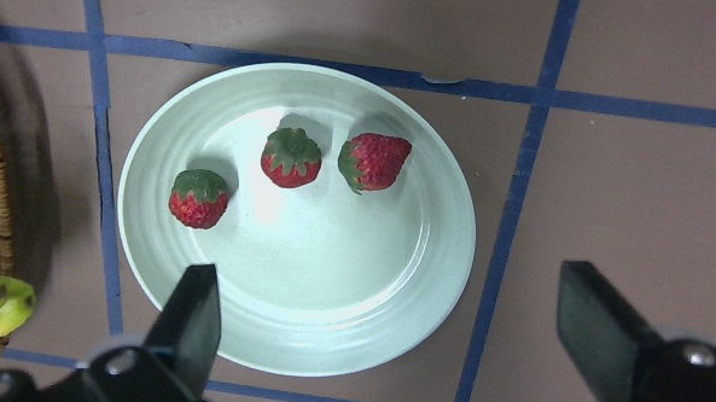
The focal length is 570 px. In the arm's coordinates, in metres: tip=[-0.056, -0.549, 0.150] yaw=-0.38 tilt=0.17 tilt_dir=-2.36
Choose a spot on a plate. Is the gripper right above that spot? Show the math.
Plate: at (338, 278)
Going straight down, the gripper lands at: (392, 117)
Error right in the picture ≈ -0.032 m
Error up in the picture ≈ -0.109 m
Picture right, in the arm's axes = (cos(yaw), sin(yaw)) = (cos(-0.38), sin(-0.38)) = (0.929, -0.371)
Picture up, in the arm's axes = (-sin(yaw), cos(yaw)) = (0.371, 0.929)
Move = error right × picture right + error up × picture up = -0.032 × (0.929, -0.371) + (-0.109) × (0.371, 0.929) = (-0.070, -0.089) m
Goal = tip + move = (-0.056, -0.549) + (-0.070, -0.089) = (-0.126, -0.638) m
Distance to move = √((-0.070)² + (-0.089)²) = 0.113 m
Lined up (within 0.02 m)? 0.113 ≥ 0.02, so no
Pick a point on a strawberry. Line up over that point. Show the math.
Strawberry: at (370, 162)
Going straight down, the gripper lands at: (392, 117)
Error right in the picture ≈ -0.011 m
Error up in the picture ≈ -0.019 m
Picture right, in the arm's axes = (cos(yaw), sin(yaw)) = (cos(-0.38), sin(-0.38)) = (0.929, -0.371)
Picture up, in the arm's axes = (-sin(yaw), cos(yaw)) = (0.371, 0.929)
Move = error right × picture right + error up × picture up = -0.011 × (0.929, -0.371) + (-0.019) × (0.371, 0.929) = (-0.017, -0.014) m
Goal = tip + move = (-0.056, -0.549) + (-0.017, -0.014) = (-0.073, -0.563) m
Distance to move = √((-0.017)² + (-0.014)²) = 0.022 m
Lined up before moving (within 0.02 m)? 0.022 ≥ 0.02, so no
